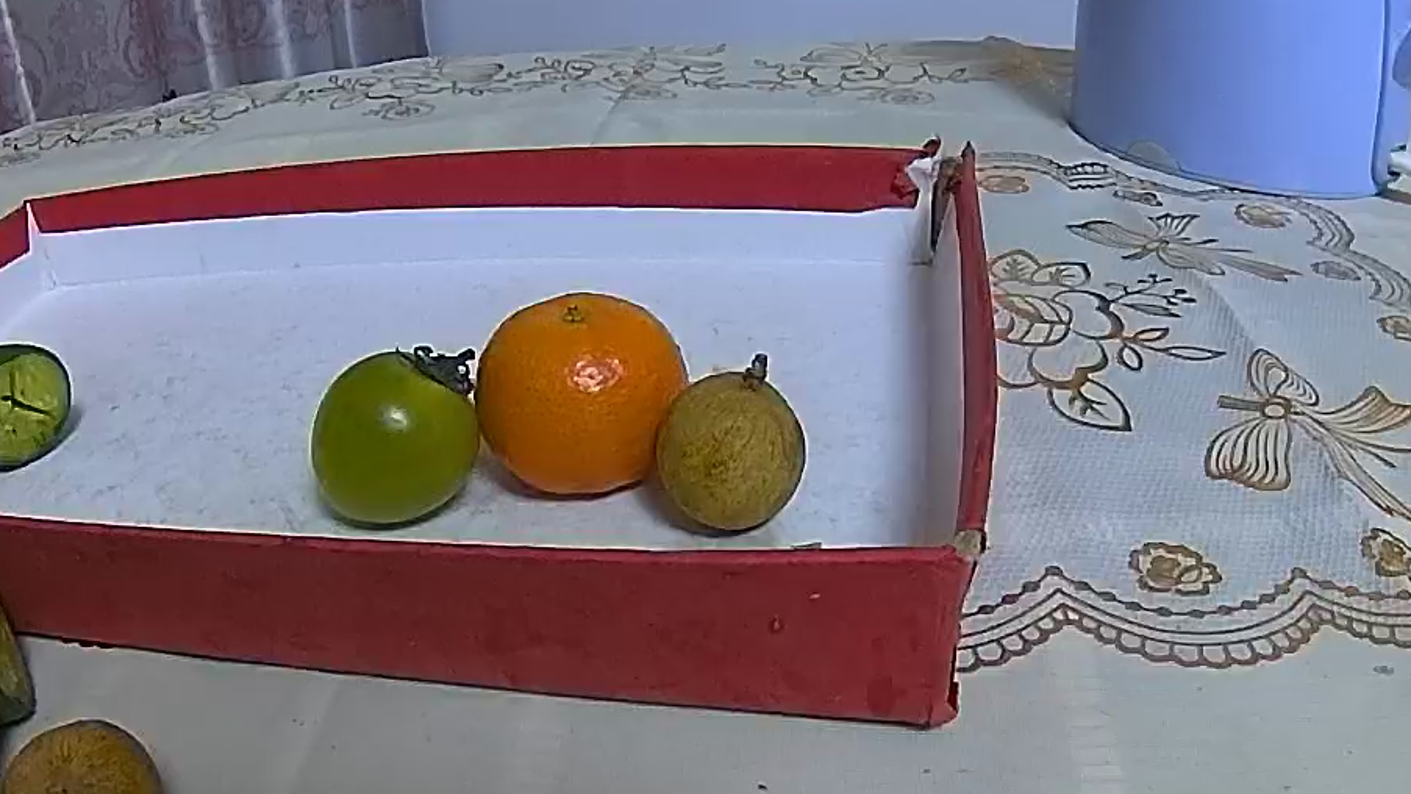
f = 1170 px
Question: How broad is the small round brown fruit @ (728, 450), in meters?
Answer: 0.027 m

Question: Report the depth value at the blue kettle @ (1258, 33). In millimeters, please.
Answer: 363 mm

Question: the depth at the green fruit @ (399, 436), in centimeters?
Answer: 21.3 cm

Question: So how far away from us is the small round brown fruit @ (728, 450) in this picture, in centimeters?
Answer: 20.7 cm

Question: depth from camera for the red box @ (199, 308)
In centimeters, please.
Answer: 32.5 cm

